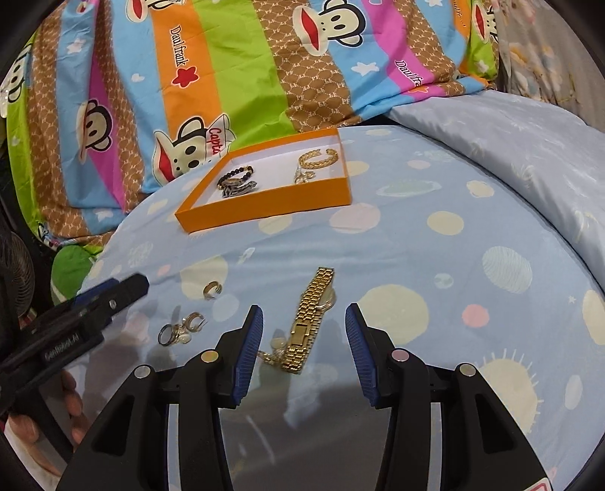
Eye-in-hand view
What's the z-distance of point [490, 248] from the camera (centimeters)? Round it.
around 15 cm
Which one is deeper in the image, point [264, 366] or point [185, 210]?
point [185, 210]
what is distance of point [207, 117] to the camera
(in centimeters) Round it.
around 43 cm
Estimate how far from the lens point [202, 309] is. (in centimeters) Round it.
around 18 cm
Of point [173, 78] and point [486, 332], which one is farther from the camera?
point [173, 78]
